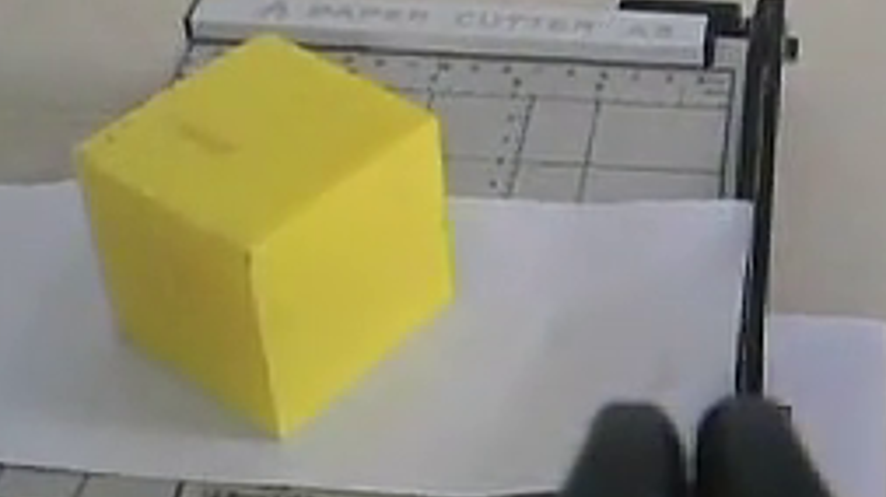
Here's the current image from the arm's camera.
Jaw opening for the cube? A rough figure will do. Reply in plain English.
Measured across, the cube comes to 9 cm.
